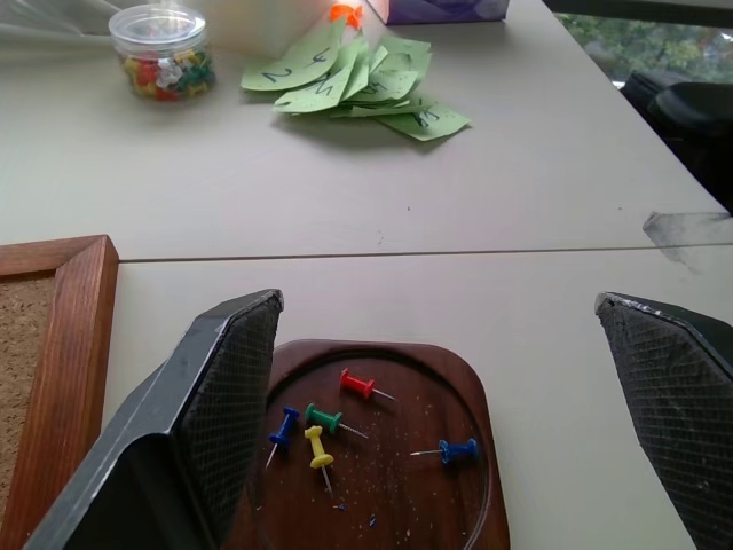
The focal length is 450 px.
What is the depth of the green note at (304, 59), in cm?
36.4
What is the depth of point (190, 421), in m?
0.060
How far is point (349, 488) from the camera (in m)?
0.161
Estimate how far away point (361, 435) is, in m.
0.172
